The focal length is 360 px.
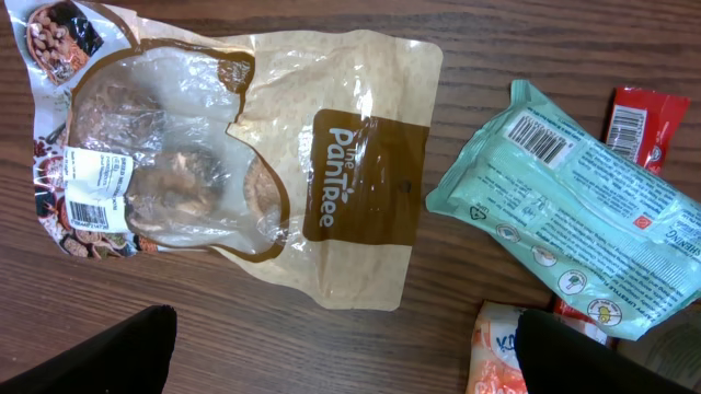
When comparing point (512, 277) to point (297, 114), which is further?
point (512, 277)

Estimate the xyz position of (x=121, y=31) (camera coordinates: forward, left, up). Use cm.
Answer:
(19.1, 12.3, 8.9)

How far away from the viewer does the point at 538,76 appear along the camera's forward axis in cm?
18.8

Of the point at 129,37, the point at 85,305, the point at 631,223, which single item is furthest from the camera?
the point at 85,305

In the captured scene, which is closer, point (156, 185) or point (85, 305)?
point (156, 185)

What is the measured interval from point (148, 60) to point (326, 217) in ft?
0.427

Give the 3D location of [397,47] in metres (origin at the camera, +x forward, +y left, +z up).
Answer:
(0.189, -0.027, 0.079)

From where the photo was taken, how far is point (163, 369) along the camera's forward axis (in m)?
0.091

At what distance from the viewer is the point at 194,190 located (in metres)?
0.200

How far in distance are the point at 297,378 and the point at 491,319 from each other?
0.428 feet

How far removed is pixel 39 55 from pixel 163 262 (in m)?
0.135

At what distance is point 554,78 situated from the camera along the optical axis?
18.7 centimetres

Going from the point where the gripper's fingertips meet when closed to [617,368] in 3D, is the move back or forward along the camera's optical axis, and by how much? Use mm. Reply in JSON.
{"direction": "back", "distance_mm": 33}

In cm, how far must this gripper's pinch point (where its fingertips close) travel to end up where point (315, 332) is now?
14.4

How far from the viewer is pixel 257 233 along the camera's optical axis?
7.88 inches

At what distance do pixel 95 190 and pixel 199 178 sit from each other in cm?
5.8

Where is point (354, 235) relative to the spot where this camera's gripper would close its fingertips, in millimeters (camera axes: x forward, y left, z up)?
(101, -4, 13)

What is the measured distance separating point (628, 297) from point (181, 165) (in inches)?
9.17

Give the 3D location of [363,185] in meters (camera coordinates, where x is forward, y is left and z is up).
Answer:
(0.191, -0.009, 0.005)

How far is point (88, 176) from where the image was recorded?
0.643 ft

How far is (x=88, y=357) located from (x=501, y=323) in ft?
0.614

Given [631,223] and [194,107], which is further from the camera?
[194,107]

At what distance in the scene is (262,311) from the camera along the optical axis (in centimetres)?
23.0

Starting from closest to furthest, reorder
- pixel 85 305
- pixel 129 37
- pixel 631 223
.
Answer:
pixel 631 223 → pixel 129 37 → pixel 85 305

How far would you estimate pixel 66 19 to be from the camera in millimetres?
185

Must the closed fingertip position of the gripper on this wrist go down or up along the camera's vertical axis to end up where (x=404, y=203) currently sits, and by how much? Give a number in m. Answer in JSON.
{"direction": "up", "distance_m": 0.031}

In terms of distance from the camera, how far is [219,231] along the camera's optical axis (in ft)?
0.678
